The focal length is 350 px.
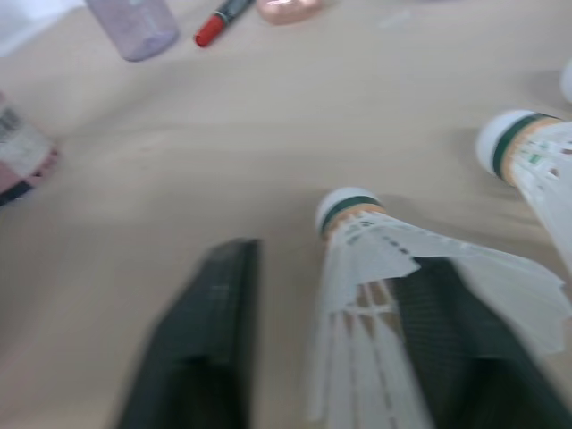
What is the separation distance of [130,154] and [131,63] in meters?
0.182

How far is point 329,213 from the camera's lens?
12.3cm

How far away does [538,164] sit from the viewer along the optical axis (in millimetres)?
112

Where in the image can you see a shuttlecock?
(375, 241)

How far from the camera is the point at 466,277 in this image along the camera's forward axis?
0.073 m

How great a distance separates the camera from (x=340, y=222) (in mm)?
116

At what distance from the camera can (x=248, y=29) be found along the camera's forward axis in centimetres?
31.8

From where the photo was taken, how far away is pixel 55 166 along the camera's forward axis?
0.260 meters

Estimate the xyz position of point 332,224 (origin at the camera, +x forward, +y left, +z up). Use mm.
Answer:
(119, -15, -3)

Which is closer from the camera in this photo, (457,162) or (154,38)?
(457,162)

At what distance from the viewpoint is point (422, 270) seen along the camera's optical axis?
72 mm

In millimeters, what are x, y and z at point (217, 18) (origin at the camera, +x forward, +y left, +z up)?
(325, 65, 184)

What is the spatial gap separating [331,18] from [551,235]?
23.9 centimetres

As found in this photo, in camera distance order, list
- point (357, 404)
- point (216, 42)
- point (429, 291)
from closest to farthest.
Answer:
1. point (429, 291)
2. point (357, 404)
3. point (216, 42)

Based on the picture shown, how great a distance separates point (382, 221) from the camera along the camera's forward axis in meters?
0.111

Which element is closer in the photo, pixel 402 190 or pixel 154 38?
pixel 402 190

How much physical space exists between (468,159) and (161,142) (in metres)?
0.181

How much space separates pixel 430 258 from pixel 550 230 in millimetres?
59
